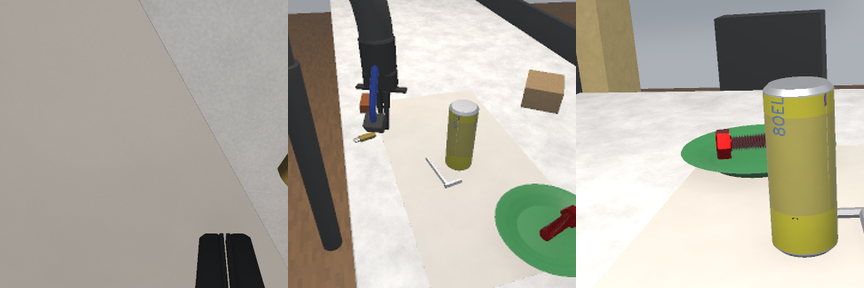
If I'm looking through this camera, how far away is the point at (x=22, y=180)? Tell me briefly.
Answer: 9.4 cm, roughly.
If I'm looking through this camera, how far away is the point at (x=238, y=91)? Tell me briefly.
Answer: 6.5 cm, roughly.
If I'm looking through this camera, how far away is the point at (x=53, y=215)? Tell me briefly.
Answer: 10.1 cm, roughly.
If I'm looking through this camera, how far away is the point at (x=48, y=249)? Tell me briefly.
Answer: 11.2 cm, roughly.
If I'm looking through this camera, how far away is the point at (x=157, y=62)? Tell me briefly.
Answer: 6.5 cm, roughly.
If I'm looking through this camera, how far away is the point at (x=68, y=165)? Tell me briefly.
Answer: 8.7 cm, roughly.
